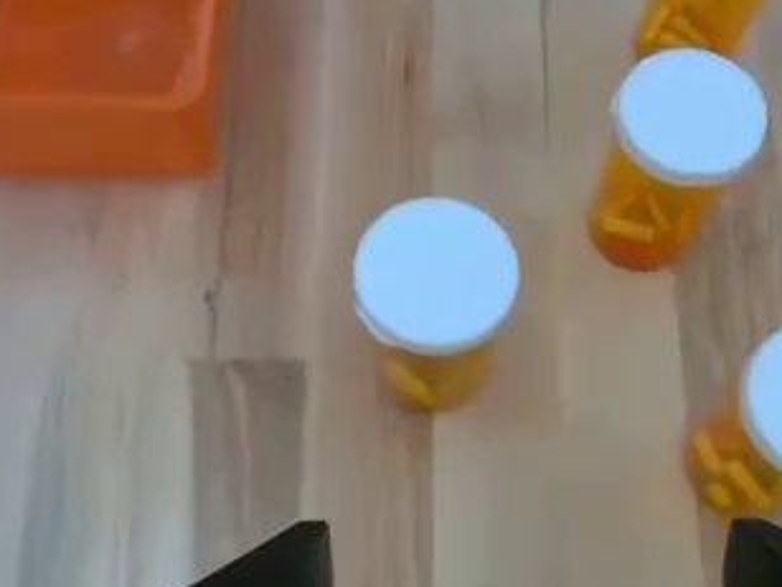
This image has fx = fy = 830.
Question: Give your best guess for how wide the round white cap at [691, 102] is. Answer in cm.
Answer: About 4.6 cm, judging by the image.

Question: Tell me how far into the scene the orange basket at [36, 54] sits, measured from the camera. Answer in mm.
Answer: Somewhere near 314 mm.

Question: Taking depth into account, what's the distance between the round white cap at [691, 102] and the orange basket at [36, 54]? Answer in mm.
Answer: 247 mm

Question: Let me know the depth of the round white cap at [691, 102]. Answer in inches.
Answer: Maybe 9.6 in.

